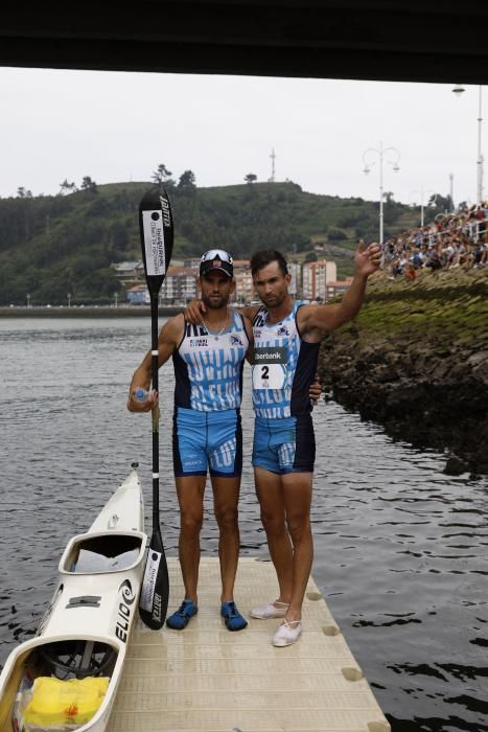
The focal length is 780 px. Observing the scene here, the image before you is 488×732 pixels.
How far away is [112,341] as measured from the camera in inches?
3083

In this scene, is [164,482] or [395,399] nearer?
[164,482]

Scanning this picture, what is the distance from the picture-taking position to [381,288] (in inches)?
1494

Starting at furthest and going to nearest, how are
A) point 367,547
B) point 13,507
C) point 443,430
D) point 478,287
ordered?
point 478,287, point 443,430, point 13,507, point 367,547

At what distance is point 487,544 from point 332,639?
5.36 m

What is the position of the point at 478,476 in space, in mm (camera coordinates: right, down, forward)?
(4212, 1984, 14000)

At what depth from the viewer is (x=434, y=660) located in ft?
23.7

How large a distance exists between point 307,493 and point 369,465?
10118 millimetres

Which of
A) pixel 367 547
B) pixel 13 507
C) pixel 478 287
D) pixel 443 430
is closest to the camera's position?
pixel 367 547

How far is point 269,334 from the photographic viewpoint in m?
5.82

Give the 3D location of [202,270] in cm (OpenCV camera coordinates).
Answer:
(-32, -72, 587)

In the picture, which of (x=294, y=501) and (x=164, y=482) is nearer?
(x=294, y=501)

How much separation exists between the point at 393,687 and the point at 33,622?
3858 millimetres

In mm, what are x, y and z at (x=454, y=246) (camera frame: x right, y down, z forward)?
(8099, -4613, 30000)

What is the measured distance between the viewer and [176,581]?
702cm

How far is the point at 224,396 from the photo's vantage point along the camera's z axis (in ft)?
19.3

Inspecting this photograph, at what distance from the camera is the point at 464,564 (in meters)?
9.75

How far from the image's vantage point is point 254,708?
4824 millimetres

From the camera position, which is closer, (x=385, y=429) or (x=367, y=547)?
(x=367, y=547)

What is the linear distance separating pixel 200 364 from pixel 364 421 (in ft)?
51.4

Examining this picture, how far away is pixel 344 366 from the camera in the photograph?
28.8m

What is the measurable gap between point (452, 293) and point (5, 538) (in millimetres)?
18307

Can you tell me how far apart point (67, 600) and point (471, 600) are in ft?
16.5
